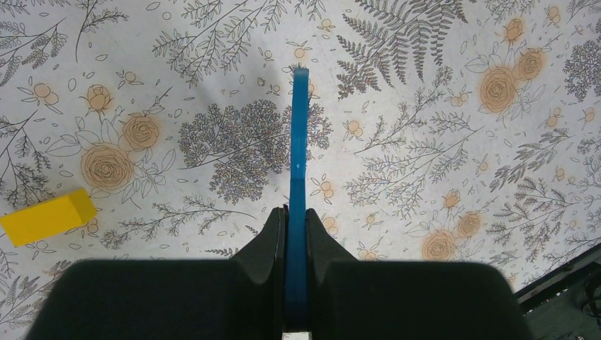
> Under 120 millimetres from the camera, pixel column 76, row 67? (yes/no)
No.
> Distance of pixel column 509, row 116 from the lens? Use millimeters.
It's 309 millimetres away.
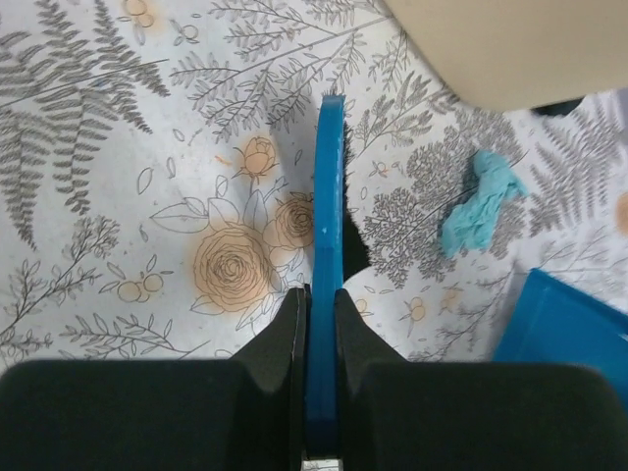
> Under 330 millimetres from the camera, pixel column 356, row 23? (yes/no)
Yes.
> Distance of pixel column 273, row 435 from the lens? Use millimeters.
It's 54 millimetres away.
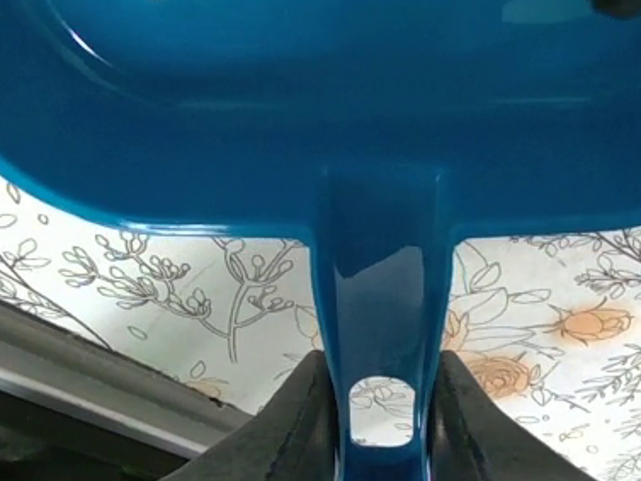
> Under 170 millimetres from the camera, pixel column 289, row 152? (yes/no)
Yes.
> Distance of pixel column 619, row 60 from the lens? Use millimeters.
It's 112 millimetres away.
